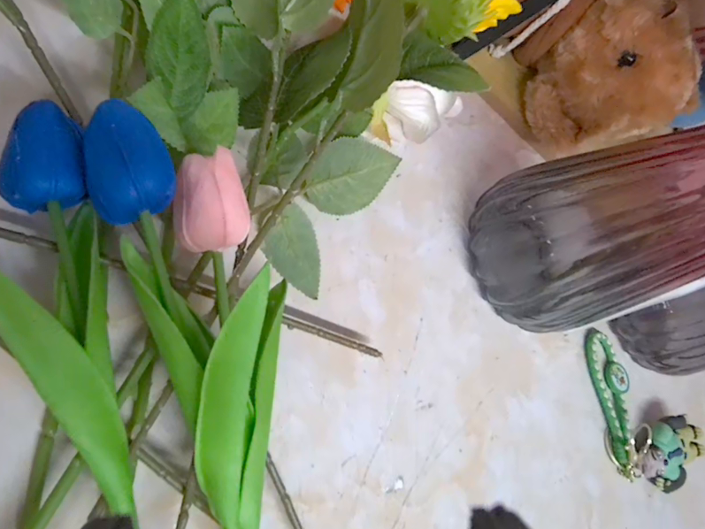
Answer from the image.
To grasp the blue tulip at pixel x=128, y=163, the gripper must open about 3 cm.
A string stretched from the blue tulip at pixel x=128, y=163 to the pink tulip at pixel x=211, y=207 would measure 4 cm.
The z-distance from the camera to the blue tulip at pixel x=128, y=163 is 23 cm.
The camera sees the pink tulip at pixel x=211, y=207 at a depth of 25 cm.
